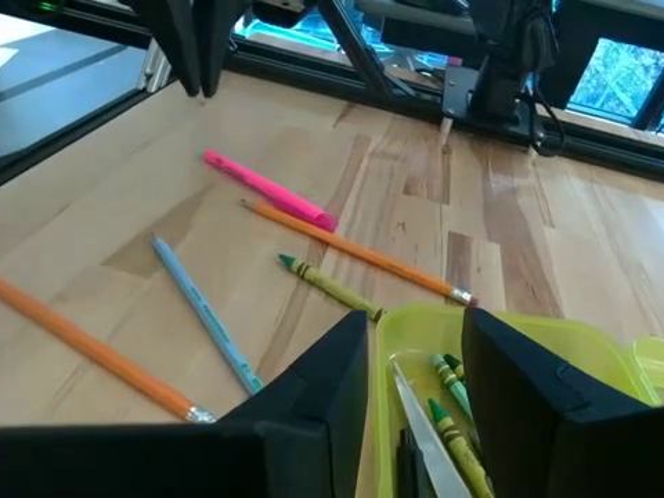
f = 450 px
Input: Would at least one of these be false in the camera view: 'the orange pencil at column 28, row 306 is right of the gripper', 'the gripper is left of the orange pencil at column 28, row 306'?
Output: Yes.
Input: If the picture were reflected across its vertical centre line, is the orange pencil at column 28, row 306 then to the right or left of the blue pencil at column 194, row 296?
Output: Right.
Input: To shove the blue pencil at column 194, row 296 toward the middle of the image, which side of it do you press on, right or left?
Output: Left.
